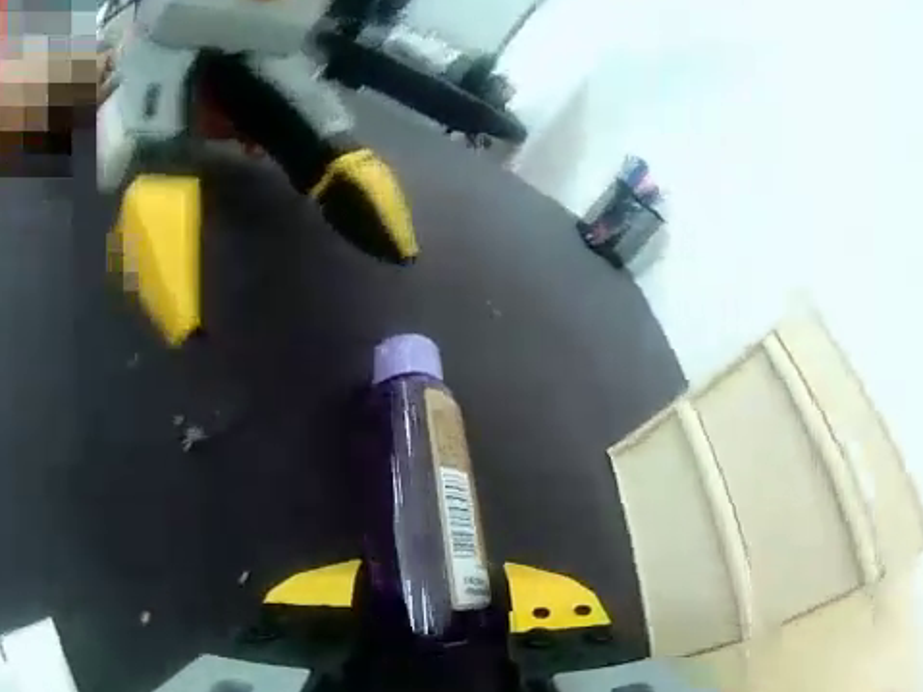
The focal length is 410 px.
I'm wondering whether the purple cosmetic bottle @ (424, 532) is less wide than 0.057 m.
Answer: Yes
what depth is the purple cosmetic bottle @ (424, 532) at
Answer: 0.105 m
